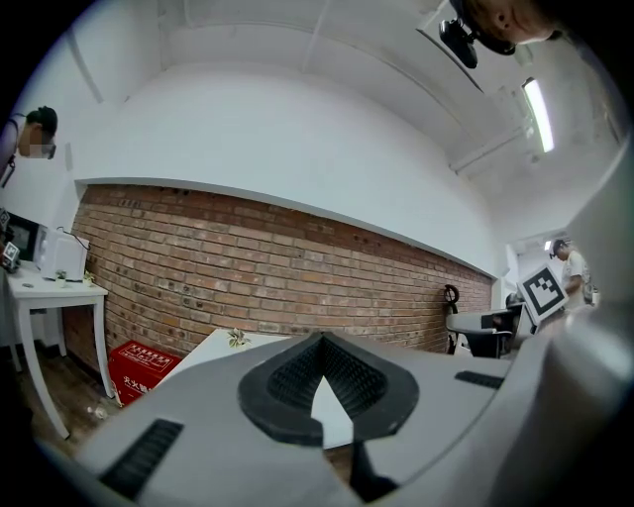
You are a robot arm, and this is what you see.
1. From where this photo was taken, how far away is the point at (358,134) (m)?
Roughly 0.941 m from the viewpoint.
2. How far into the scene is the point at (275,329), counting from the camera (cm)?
It's about 70.4 cm away.
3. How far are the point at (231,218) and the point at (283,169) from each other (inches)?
Roughly 15.0 in in a straight line.
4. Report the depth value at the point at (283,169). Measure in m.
Its depth is about 0.709 m.
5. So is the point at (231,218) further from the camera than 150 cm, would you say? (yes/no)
no
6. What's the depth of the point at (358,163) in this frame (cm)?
Looks like 87.6 cm.
